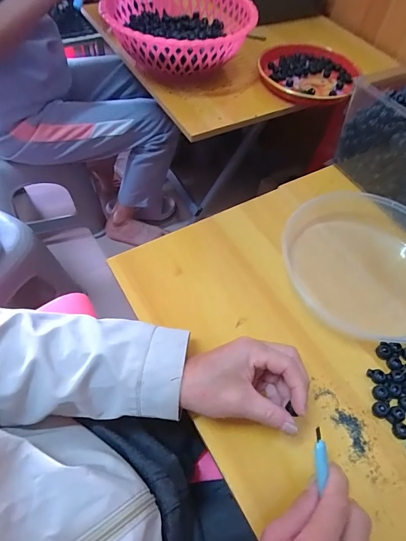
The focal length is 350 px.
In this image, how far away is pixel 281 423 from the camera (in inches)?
12.40

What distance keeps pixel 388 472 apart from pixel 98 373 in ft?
0.995

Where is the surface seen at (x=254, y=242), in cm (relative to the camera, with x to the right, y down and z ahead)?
(7.4, -4.0, 49.4)

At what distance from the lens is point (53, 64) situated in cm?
75.5

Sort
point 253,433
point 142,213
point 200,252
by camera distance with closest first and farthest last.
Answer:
point 253,433, point 200,252, point 142,213

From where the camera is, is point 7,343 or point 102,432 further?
point 102,432

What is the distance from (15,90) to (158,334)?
646 millimetres

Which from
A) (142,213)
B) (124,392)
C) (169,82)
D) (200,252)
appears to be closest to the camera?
(124,392)

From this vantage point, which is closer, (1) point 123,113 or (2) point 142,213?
(1) point 123,113

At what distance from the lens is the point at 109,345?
13.27 inches

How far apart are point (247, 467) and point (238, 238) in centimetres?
28.3

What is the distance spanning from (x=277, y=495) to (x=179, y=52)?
0.694 m

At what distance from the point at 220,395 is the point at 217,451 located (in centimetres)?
7.8

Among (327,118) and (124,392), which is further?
(327,118)

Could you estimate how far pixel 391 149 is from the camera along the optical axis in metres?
0.498

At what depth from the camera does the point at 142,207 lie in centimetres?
106.5

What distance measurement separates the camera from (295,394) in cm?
31.4

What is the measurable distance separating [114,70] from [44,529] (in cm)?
94.1

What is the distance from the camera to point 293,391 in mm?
314

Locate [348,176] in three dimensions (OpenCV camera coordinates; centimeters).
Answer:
(24.5, -15.9, 58.6)

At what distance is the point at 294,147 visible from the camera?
0.943 m

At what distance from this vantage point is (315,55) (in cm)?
79.4

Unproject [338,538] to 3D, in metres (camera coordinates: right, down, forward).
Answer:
(0.098, 0.195, 0.253)
